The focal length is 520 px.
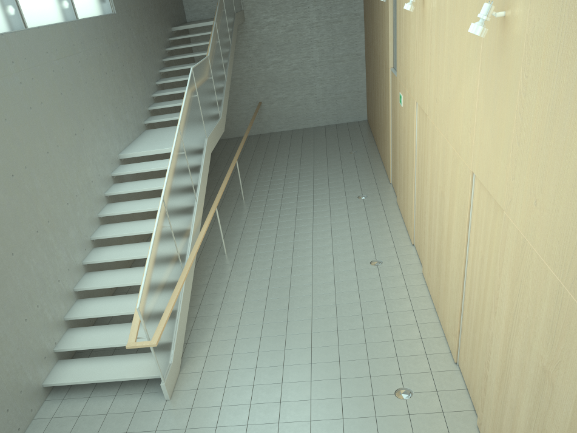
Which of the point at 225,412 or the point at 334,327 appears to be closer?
the point at 225,412

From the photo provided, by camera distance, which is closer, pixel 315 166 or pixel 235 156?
pixel 235 156

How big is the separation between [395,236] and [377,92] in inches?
203

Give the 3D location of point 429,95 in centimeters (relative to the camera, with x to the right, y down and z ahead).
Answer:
(160, -129, 651)

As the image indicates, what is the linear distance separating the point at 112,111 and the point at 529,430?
833 centimetres

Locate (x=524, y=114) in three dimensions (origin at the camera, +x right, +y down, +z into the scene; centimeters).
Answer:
(141, -58, 342)

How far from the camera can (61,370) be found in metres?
5.92

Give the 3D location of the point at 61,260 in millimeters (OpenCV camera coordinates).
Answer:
(-2927, 554, 6764)

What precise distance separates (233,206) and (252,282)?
357 cm

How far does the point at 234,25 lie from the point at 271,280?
8.01 meters

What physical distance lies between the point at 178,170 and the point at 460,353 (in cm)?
428

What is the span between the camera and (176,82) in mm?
13969

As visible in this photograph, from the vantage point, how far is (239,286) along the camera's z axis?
7.75 metres

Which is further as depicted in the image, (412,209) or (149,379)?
(412,209)

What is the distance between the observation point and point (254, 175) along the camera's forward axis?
13.0m

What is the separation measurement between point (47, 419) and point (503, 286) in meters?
4.82

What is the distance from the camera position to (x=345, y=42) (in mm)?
16006

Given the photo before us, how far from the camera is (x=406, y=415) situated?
4717mm

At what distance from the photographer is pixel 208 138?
9281mm

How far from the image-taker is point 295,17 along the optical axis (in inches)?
624

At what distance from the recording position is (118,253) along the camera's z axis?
741 centimetres

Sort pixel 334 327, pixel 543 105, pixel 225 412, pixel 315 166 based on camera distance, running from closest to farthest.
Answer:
pixel 543 105, pixel 225 412, pixel 334 327, pixel 315 166

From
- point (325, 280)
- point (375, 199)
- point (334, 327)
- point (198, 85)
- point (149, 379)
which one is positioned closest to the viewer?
point (149, 379)
